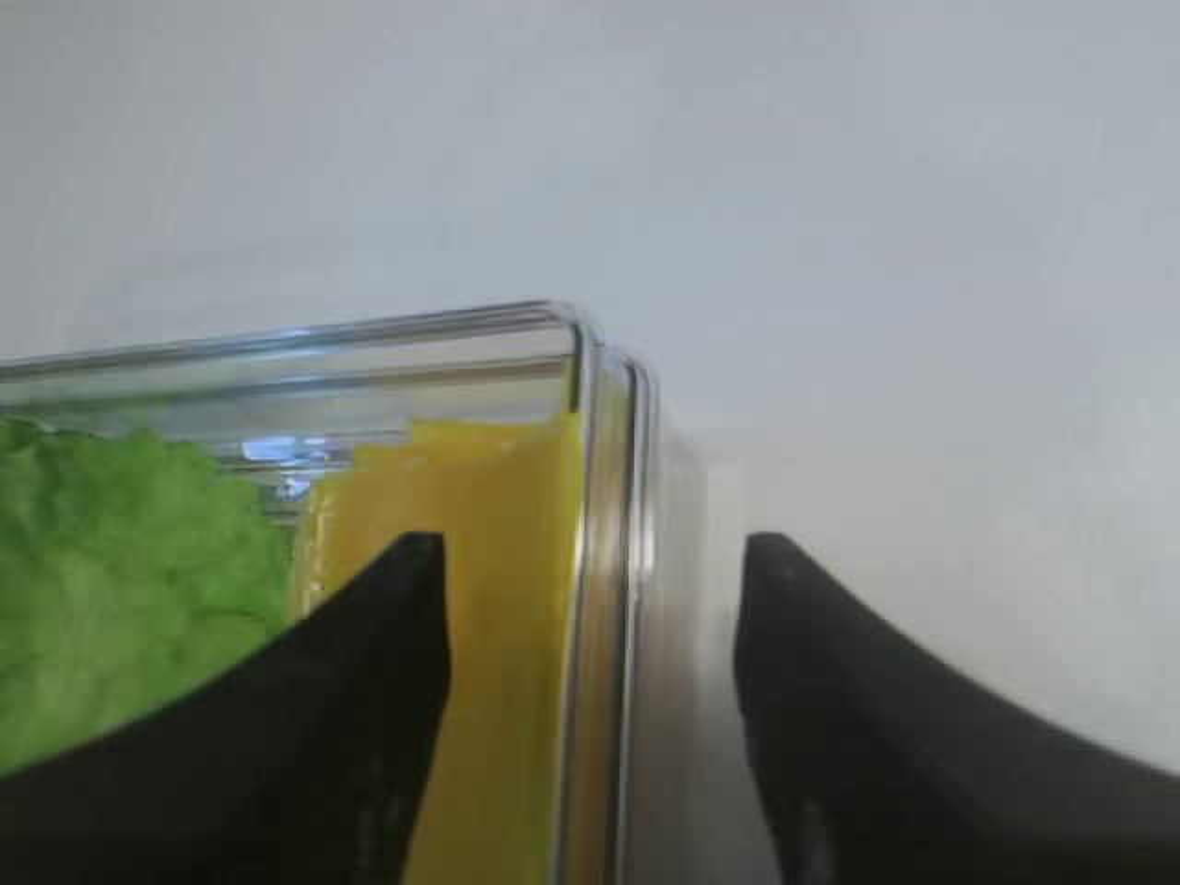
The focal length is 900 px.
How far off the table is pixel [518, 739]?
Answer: approximately 0.062 metres
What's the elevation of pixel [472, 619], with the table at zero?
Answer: approximately 0.054 metres
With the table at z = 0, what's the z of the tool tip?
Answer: approximately 0.079 metres
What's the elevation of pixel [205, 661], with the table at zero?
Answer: approximately 0.032 metres
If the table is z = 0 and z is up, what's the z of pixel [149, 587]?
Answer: approximately 0.035 metres
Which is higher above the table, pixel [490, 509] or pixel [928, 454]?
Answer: pixel [490, 509]
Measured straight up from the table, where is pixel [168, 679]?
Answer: approximately 0.034 metres
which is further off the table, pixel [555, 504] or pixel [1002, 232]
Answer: pixel [555, 504]
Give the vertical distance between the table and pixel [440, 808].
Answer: approximately 0.055 metres
